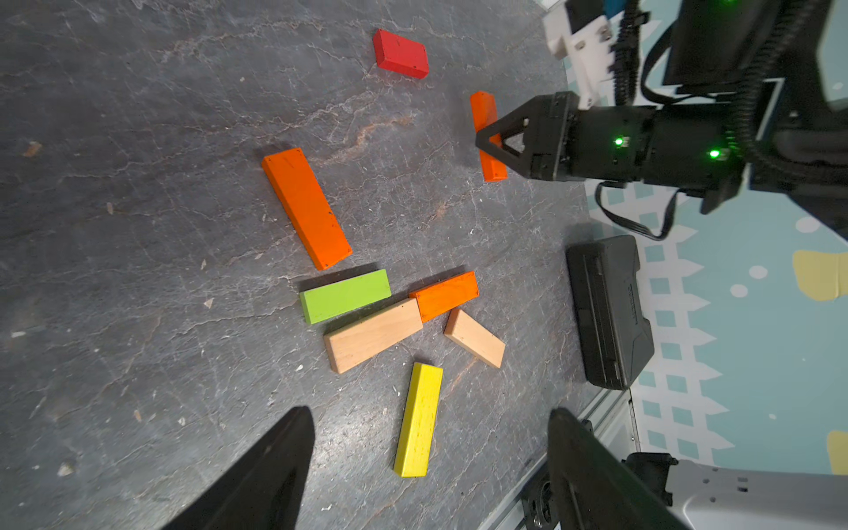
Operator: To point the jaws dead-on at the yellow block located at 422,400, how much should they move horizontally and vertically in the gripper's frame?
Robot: Shift 0.4 centimetres to the left and 15.1 centimetres down.
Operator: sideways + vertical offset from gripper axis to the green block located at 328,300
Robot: The sideways and vertical offset from the gripper's axis to the green block located at 328,300 is 7.8 centimetres to the left and 4.7 centimetres down.
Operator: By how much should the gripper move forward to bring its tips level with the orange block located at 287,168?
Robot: 16.7 centimetres in the pointing direction.
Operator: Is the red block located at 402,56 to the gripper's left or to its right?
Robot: I'd say left.
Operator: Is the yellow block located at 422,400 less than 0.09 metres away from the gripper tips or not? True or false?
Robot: false
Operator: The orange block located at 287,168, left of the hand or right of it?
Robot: For the orange block located at 287,168, it's left.
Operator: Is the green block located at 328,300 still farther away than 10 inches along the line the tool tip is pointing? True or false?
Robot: false
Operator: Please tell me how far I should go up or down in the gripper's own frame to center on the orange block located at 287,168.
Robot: Go 4.3 centimetres up.
